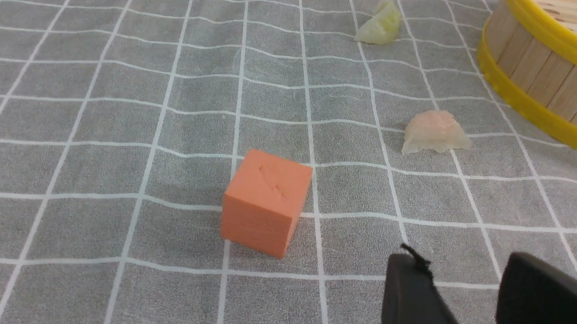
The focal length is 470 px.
Input: How far back from the lens is the spot at (188, 219)? Reply in plain English.
Output: The spot at (188, 219) sits 0.245 m from the camera.
Input: For this image, determine the depth of the spot at (368, 40). Reply in plain English.
Output: The distance between the lens and the spot at (368, 40) is 0.405 m.
Input: Depth estimate for the spot at (302, 167), please. Reply in plain English.
Output: The spot at (302, 167) has a depth from the camera of 0.237 m.
Input: How far back from the lens is the spot at (35, 133)? Reply in plain English.
Output: Along the camera's viewing axis, the spot at (35, 133) is 0.272 m out.
Input: Guess how far the spot at (526, 169) is from the lens. Reply in plain English.
Output: Along the camera's viewing axis, the spot at (526, 169) is 0.315 m out.
Input: What distance is there between the spot at (526, 169) and the spot at (188, 219)? Reply in plain English.
Output: The straight-line distance between the spot at (526, 169) and the spot at (188, 219) is 0.220 m.
Input: Let me know whether the spot at (110, 175) is farther from the camera than 0.1 m.
Output: Yep
